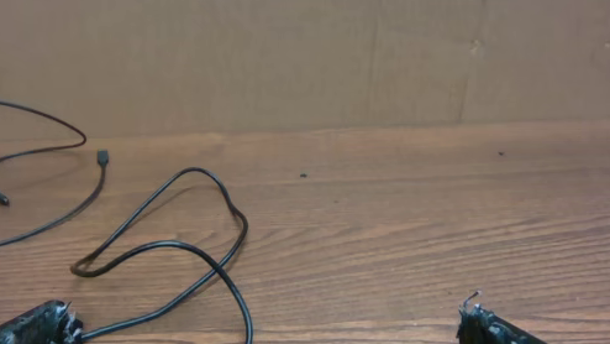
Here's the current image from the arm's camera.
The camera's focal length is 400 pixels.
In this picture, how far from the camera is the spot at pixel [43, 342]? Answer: 78 mm
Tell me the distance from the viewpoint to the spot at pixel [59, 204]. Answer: 434 mm
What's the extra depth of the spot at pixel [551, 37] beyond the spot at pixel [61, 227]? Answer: 210 mm
